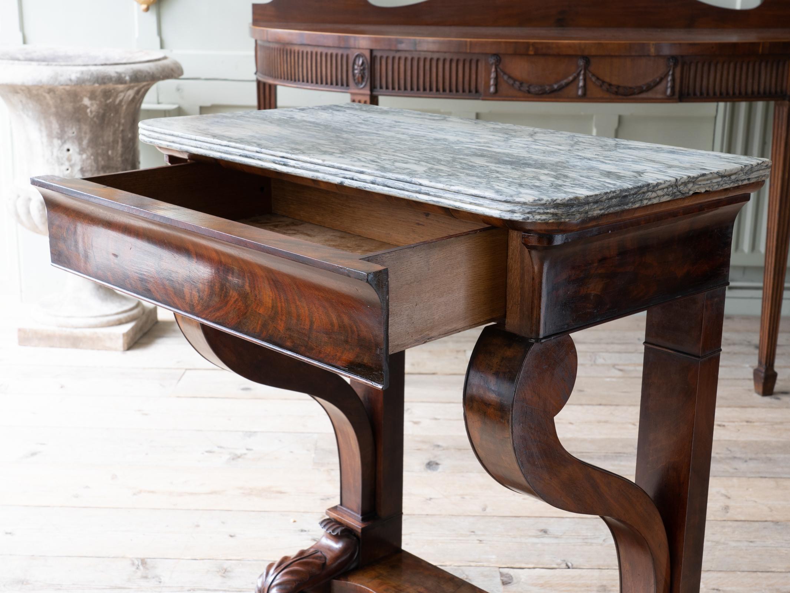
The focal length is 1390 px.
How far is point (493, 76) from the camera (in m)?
3.212
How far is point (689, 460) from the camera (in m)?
2.036
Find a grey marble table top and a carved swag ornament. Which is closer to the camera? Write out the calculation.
Grey marble table top: pixel (457, 160), depth ≈ 186.6 cm
Carved swag ornament: pixel (581, 80), depth ≈ 318.4 cm
Depths: 186.6 < 318.4
Closer to the camera: grey marble table top
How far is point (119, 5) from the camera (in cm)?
438.4
